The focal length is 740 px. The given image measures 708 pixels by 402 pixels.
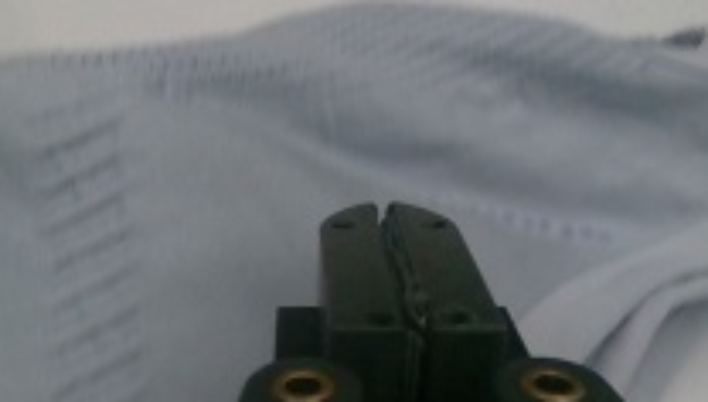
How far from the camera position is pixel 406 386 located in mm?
76

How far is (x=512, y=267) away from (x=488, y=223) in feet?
0.039

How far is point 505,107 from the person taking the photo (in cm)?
17.6

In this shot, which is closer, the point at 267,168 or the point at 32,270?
the point at 32,270

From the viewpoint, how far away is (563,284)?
15.9 centimetres

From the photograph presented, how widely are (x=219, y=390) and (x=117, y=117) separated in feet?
0.213

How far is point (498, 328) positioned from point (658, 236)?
0.111 meters

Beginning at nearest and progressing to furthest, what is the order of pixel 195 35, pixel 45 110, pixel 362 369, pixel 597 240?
pixel 362 369, pixel 45 110, pixel 597 240, pixel 195 35

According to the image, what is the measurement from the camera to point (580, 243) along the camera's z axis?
6.63 inches

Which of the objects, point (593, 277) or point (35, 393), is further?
point (593, 277)

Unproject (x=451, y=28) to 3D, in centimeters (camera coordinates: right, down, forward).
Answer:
(2.3, -4.0, 17.6)

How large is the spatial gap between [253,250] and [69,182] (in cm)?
3.8

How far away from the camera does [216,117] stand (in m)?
0.161

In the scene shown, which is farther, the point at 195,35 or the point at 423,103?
the point at 195,35

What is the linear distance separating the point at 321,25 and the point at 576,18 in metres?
0.118

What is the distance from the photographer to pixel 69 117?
0.150 meters

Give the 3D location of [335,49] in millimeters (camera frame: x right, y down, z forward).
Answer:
(-5, -35, 175)

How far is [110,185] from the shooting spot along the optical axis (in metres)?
0.142

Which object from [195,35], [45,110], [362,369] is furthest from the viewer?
[195,35]

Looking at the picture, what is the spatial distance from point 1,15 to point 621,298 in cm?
17.5

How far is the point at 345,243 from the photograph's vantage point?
9.1 centimetres

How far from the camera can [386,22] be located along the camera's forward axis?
179 mm

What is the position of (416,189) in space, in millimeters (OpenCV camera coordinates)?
(14, -3, 168)
